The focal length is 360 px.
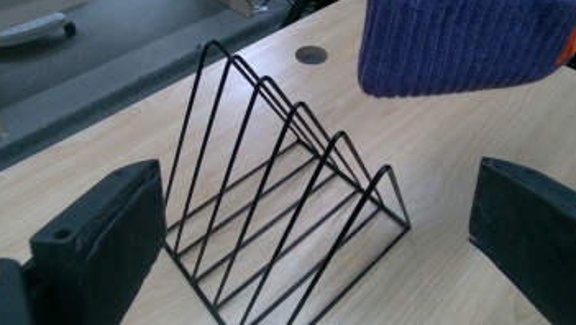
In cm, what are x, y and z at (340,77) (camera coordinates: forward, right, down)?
(50.1, 7.3, -11.9)

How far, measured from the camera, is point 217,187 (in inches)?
15.13

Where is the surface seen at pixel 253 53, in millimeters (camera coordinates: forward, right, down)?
(537, -53, -166)

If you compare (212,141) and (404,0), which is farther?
(212,141)

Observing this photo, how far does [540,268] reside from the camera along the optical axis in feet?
0.25

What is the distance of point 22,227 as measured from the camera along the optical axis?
13.87 inches

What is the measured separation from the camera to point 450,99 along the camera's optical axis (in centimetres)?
47.6

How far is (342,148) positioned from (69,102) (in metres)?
1.30

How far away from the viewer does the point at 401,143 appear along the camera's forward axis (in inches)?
16.75

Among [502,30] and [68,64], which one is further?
[68,64]

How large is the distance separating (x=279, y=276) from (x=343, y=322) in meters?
0.07

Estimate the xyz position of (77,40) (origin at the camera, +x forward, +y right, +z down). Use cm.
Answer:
(159.6, -96.9, -56.4)

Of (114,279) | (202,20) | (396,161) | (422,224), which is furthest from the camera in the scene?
(202,20)

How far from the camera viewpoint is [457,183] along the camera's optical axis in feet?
1.29

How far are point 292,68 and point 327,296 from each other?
0.32m

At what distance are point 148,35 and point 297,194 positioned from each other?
5.034ft

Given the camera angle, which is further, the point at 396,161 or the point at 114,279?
the point at 396,161

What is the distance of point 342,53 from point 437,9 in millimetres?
385

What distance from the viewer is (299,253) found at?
338mm

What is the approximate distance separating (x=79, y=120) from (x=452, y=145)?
1290 mm

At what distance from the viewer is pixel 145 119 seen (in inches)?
17.72

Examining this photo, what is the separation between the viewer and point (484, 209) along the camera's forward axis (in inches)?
3.56

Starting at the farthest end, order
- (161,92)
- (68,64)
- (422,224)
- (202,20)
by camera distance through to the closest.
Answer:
1. (202,20)
2. (68,64)
3. (161,92)
4. (422,224)
